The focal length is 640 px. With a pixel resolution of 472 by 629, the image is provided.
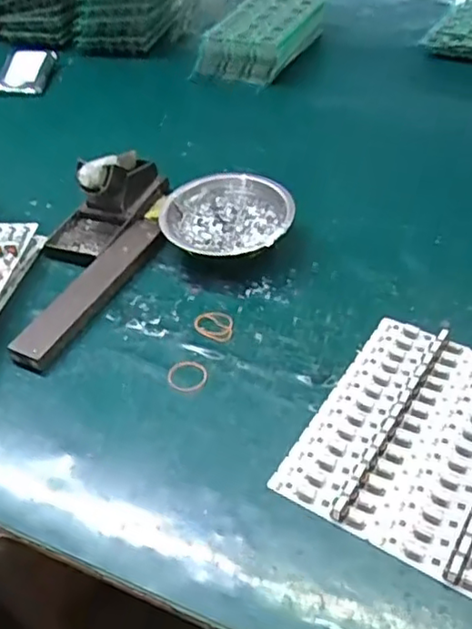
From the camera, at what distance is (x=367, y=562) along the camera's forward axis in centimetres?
39.9

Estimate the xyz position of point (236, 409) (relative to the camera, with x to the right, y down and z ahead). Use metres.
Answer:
(0.000, 0.073, 0.490)

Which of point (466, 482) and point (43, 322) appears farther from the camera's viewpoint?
point (43, 322)

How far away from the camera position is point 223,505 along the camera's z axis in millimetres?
432

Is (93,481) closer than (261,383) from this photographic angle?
Yes

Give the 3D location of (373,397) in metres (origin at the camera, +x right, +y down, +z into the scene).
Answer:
(0.104, 0.063, 0.489)

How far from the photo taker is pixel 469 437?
0.46 metres

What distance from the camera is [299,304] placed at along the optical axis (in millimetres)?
576

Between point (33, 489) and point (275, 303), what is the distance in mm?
259

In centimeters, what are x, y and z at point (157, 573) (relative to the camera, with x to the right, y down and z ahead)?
(-4.9, 16.3, 40.0)

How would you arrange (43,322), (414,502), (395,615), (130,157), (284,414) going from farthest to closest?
(130,157) → (43,322) → (284,414) → (414,502) → (395,615)

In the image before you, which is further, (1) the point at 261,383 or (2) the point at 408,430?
(1) the point at 261,383

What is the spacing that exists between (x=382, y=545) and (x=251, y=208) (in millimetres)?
374

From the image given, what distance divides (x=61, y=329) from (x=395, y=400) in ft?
0.94

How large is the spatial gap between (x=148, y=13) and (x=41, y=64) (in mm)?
175

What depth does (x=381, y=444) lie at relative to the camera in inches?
17.71

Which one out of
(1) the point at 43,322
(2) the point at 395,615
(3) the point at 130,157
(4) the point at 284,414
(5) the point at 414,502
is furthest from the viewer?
(3) the point at 130,157

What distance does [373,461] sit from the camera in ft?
1.45

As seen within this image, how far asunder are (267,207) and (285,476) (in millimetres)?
304

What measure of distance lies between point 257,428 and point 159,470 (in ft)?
0.26

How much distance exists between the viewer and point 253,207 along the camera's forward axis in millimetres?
665

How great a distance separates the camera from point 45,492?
0.45m

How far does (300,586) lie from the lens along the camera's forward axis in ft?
1.28
